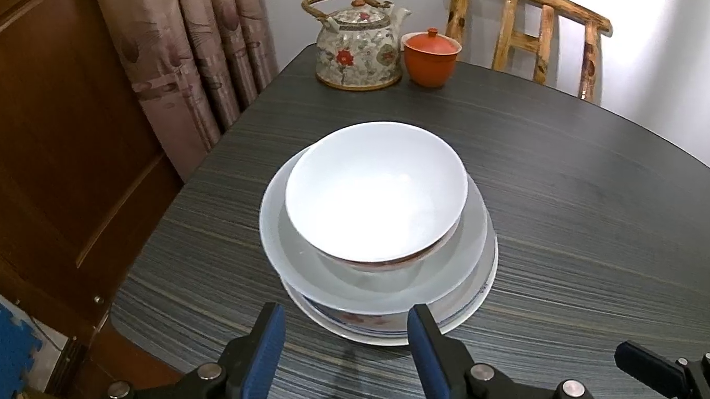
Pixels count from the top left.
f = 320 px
Size comparison in the real world: which is bigger, the orange cup or the top bowl at [377, 190]?
The top bowl
Does moving the top bowl at [377, 190] to where the orange cup is mean moving it farther from the camera or closer to the camera?
Farther
When the deep white plate at [323, 279] is moved over to the orange cup, does it end up farther from the camera or closer to it?
Farther
